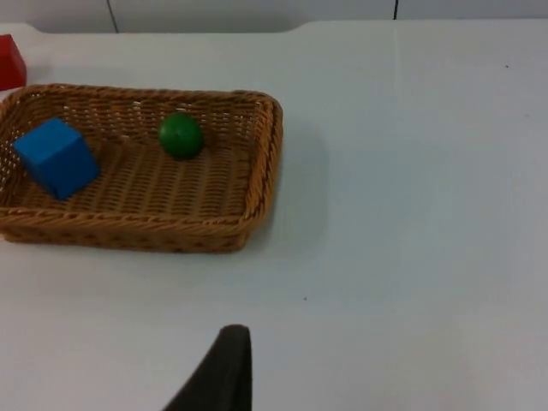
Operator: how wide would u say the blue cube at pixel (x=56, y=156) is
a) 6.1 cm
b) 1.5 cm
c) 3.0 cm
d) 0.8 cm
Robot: a) 6.1 cm
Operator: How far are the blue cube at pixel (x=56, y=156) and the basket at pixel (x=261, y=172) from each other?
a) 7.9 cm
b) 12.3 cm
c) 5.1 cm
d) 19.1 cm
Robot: d) 19.1 cm
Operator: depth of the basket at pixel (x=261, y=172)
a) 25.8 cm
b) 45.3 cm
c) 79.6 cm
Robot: b) 45.3 cm
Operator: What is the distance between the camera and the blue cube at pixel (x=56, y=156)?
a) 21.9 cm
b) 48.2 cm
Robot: b) 48.2 cm
